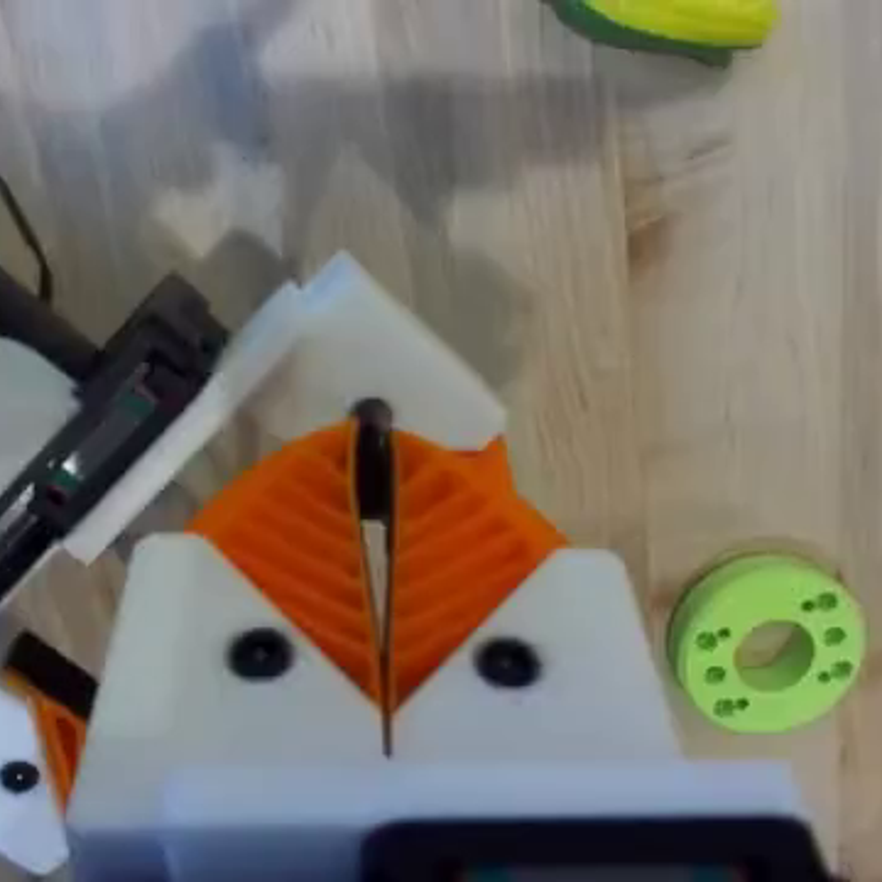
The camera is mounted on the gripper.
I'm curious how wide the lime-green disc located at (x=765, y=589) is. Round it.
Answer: 0.09 m
